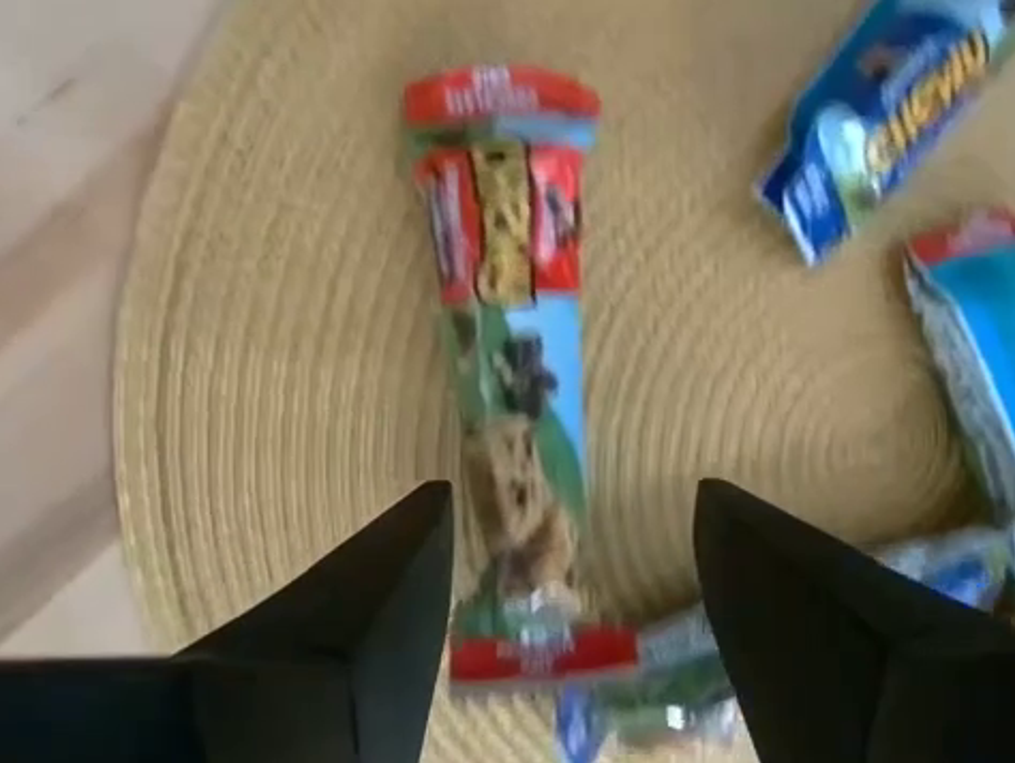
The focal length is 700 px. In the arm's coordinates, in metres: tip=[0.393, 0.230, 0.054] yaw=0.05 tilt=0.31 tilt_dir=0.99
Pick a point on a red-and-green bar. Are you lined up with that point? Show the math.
Red-and-green bar: pixel (508, 367)
Where the gripper would land: (531, 461)
Error right in the image: about -0.004 m
Error up in the image: about 0.019 m
Image right, in the arm's axes = (cos(yaw), sin(yaw)) = (cos(0.05), sin(0.05)) = (0.999, 0.050)
Image up, in the arm's axes = (-sin(yaw), cos(yaw)) = (-0.050, 0.999)
Move = error right * image right + error up * image up = -0.004 * (0.999, 0.050) + 0.019 * (-0.050, 0.999) = (-0.005, 0.019) m
New position = tip + move = (0.393, 0.230) + (-0.005, 0.019) = (0.388, 0.249) m
Distance to move = sqrt((-0.005)^2 + 0.019^2) = 0.01965 m
Lined up (within 0.02 m)? 0.01965 < 0.02, so yes
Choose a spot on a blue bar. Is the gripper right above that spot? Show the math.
Blue bar: pixel (885, 118)
Where the gripper would land: (531, 461)
Error right in the image: about 0.077 m
Error up in the image: about 0.071 m
Image right, in the arm's axes = (cos(yaw), sin(yaw)) = (cos(0.05), sin(0.05)) = (0.999, 0.050)
Image up, in the arm's axes = (-sin(yaw), cos(yaw)) = (-0.050, 0.999)
Move = error right * image right + error up * image up = 0.077 * (0.999, 0.050) + 0.071 * (-0.050, 0.999) = (0.073, 0.075) m
New position = tip + move = (0.393, 0.230) + (0.073, 0.075) = (0.466, 0.305) m
Distance to move = sqrt(0.073^2 + 0.075^2) = 0.105 m
Lined up (within 0.02 m)? 0.105 >= 0.02, so no
